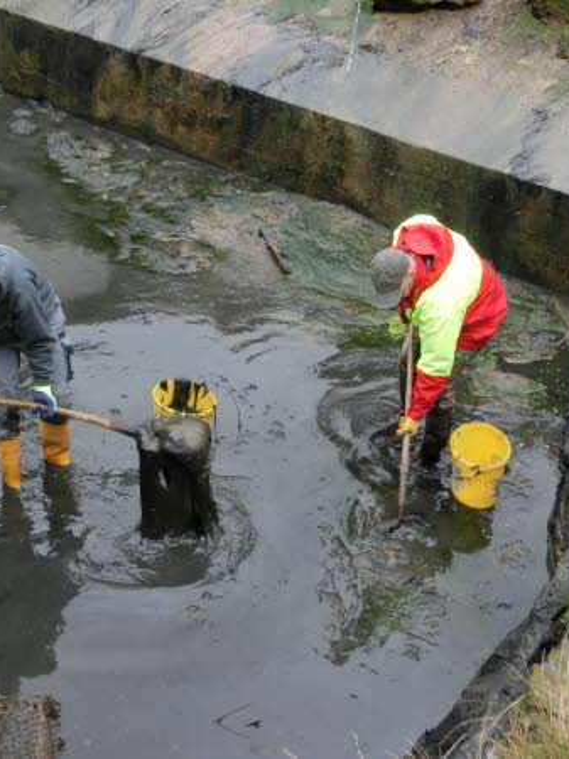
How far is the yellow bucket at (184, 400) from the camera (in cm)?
581.2
